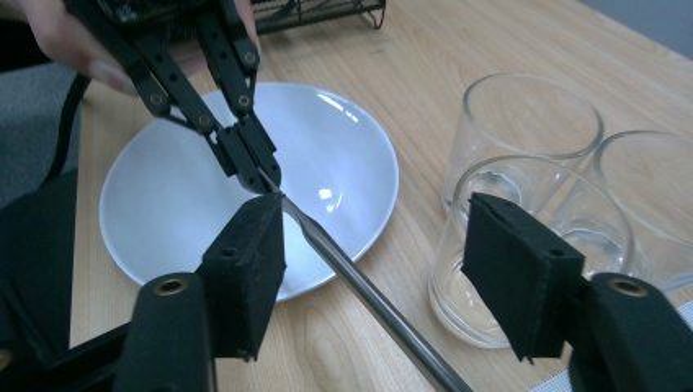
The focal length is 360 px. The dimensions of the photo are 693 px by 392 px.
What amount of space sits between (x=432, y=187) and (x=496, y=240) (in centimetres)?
18.6

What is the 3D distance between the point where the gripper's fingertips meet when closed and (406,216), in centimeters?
14.5

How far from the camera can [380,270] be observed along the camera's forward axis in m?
0.227

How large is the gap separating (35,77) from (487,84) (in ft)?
6.160

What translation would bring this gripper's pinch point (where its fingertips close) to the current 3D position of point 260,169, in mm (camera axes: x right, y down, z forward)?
(-55, -21, 82)

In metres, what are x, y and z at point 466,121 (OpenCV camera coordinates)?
(0.067, -0.041, 0.195)

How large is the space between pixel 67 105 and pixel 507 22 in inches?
19.09

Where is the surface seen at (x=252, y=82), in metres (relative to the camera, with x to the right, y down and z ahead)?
(-0.050, -0.062, 0.193)

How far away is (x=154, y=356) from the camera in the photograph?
51mm

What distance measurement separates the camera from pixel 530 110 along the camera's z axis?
225 millimetres

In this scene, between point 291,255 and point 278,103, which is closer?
point 291,255

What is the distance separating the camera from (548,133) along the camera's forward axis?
224mm

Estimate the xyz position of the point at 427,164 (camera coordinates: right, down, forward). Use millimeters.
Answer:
(66, -25, 285)

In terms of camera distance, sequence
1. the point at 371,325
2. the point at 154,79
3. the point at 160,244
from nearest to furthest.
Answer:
1. the point at 154,79
2. the point at 371,325
3. the point at 160,244

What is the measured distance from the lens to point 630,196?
0.205 metres

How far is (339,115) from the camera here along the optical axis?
293 millimetres

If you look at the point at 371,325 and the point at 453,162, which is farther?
the point at 453,162

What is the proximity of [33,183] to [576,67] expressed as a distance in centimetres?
142.2

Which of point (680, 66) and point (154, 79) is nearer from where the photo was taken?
point (154, 79)

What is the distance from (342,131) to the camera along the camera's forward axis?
0.288 meters

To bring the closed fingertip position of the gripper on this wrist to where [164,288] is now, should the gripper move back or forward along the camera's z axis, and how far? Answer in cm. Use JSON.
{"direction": "back", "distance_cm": 4.6}

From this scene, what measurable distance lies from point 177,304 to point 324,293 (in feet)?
0.533

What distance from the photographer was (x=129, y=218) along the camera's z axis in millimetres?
231

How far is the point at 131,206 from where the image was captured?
0.782 ft

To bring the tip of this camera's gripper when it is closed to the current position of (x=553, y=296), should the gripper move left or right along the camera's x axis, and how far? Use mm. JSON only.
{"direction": "right", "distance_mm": 33}

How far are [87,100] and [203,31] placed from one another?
24.6cm

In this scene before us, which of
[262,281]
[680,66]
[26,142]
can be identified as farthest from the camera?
[26,142]
